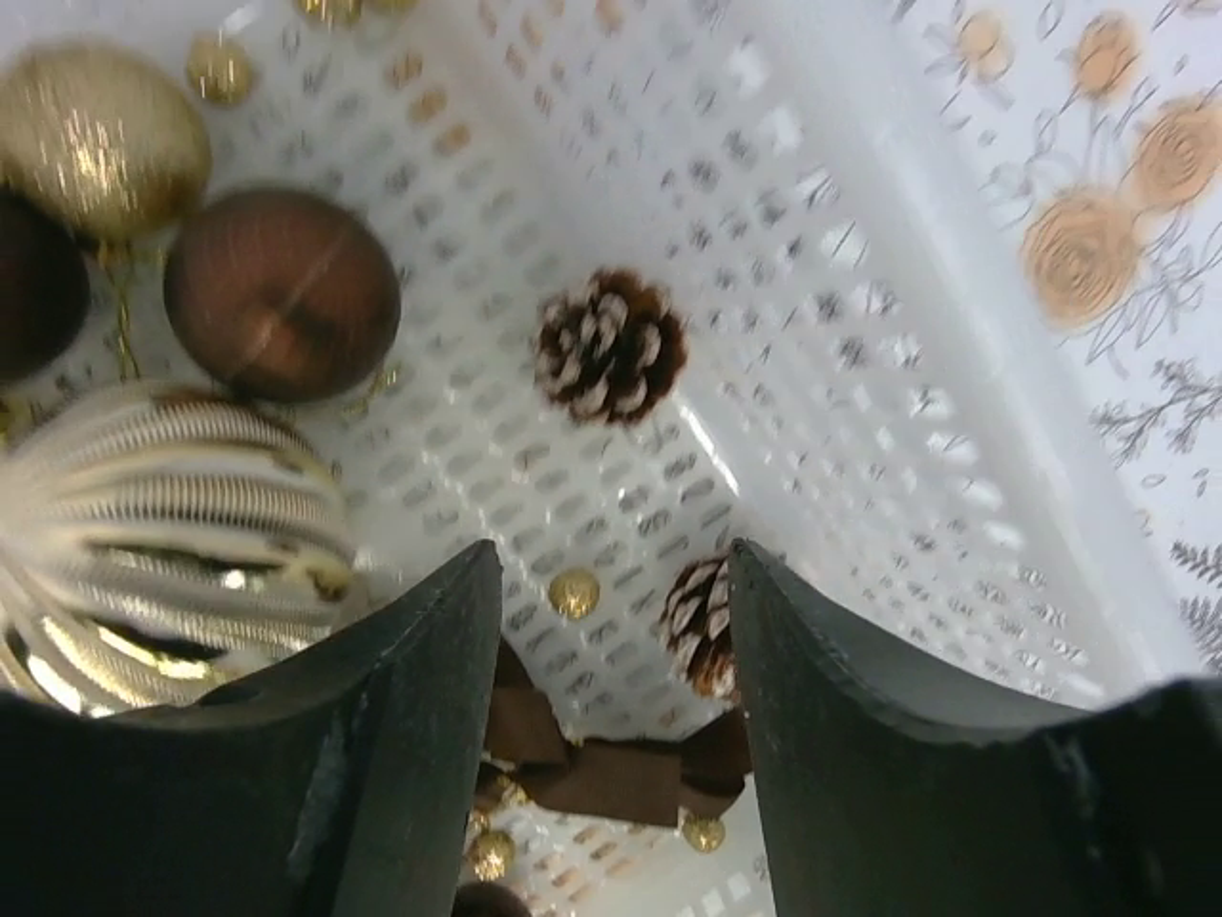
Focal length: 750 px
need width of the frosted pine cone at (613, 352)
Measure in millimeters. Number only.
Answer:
34
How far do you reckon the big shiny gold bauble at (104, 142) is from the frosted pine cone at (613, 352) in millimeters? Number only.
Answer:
110
